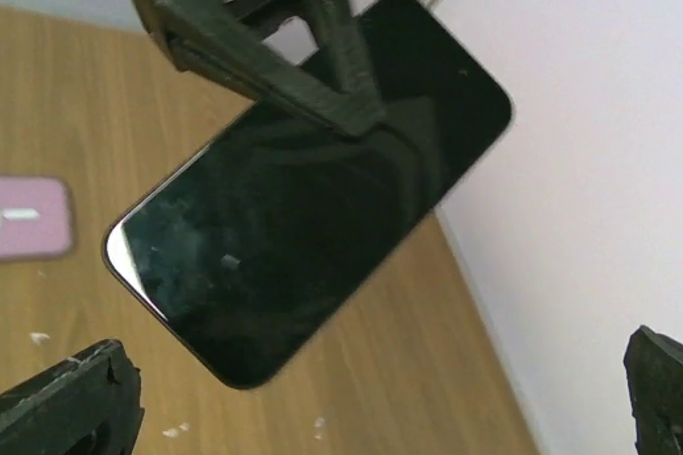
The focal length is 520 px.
The phone near [260, 236], left of the hand or right of it?
(A) left
(B) right
=> A
Moving forward 2 inches along where it's aimed, does the hand stay short of the phone near [260, 236]?
(A) Yes
(B) No
=> A
